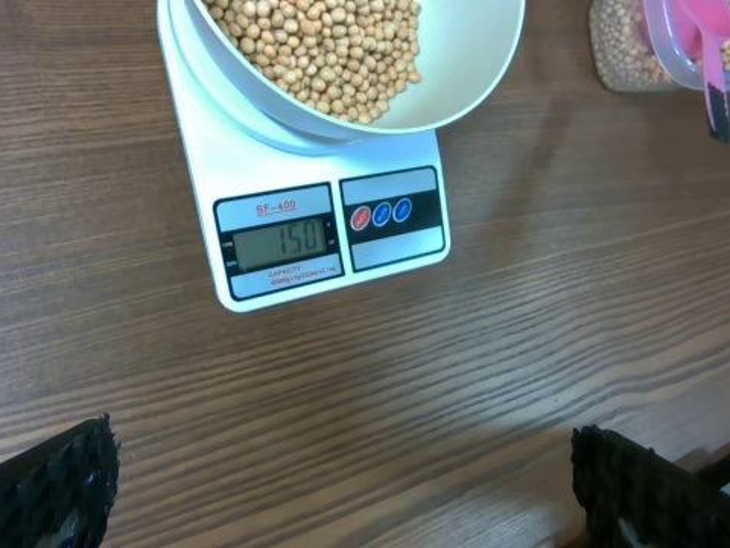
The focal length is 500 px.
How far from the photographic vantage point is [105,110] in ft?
0.83

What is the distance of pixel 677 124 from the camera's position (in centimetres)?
44.7

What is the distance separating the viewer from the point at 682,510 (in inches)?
2.78

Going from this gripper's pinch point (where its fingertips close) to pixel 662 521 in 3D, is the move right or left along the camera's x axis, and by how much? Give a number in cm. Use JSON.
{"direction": "right", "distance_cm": 4.8}

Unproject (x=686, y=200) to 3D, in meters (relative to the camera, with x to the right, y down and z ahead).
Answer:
(0.293, -0.067, 0.451)

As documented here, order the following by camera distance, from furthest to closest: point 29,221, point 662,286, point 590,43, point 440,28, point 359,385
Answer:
point 662,286 → point 590,43 → point 359,385 → point 440,28 → point 29,221

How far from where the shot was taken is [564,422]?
385 mm

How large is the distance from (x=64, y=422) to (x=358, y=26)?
24.9 centimetres

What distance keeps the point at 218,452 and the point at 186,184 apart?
150mm

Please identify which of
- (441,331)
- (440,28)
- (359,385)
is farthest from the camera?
(441,331)

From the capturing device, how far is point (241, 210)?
262mm

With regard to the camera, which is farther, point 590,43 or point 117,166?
point 590,43

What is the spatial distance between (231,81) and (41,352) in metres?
0.16

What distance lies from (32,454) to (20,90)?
0.767ft

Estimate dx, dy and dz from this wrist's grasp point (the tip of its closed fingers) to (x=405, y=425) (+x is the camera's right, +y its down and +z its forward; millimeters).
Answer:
(29, 66, 230)

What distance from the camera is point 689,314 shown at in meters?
0.45

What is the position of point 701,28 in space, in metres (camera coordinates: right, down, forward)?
(0.237, -0.173, 0.348)

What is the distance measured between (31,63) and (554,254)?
0.35 metres

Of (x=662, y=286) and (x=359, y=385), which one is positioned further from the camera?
(x=662, y=286)

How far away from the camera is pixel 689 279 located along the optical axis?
1.482ft

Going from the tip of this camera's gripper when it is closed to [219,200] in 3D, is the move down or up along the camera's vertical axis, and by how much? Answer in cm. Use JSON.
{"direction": "up", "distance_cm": 7.2}

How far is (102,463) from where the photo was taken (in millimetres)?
89

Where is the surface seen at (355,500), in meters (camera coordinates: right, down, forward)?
(-0.006, 0.142, 0.310)

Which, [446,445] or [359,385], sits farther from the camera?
[446,445]

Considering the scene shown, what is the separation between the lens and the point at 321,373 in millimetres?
302

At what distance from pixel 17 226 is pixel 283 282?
0.13 m

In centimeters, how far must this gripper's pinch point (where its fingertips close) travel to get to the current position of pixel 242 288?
18.4
